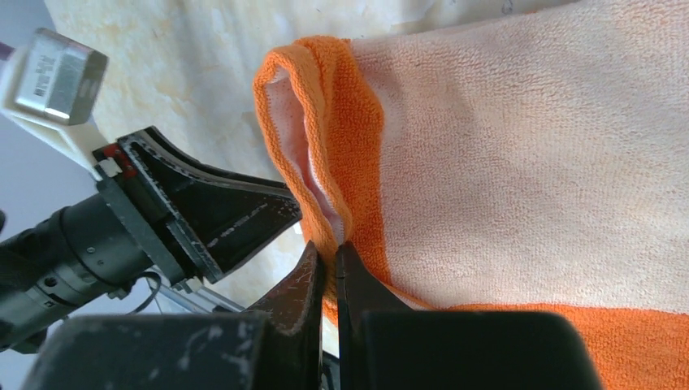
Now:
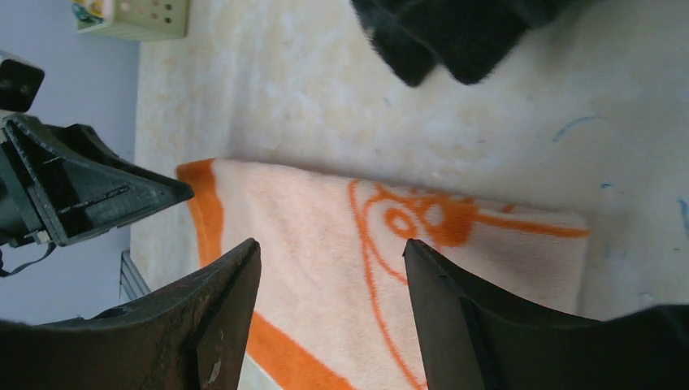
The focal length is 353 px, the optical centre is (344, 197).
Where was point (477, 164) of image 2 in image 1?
out of view
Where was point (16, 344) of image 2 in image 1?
on the gripper
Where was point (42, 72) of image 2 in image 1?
out of view
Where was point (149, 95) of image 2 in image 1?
[85, 36]
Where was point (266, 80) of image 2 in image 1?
out of view
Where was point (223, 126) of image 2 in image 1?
[269, 21]
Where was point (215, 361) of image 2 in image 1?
on the gripper
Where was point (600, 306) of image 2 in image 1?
out of view
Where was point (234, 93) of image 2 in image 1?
out of view
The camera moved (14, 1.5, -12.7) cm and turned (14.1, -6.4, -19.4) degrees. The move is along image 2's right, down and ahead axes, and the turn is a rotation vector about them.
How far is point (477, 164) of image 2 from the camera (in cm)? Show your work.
In image 1: out of view, so can't triangulate
Estimated depth ≈ 17.7 cm
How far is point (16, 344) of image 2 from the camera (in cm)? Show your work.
In image 1: it moves with the camera, so can't triangulate
Estimated depth ≈ 4.0 cm
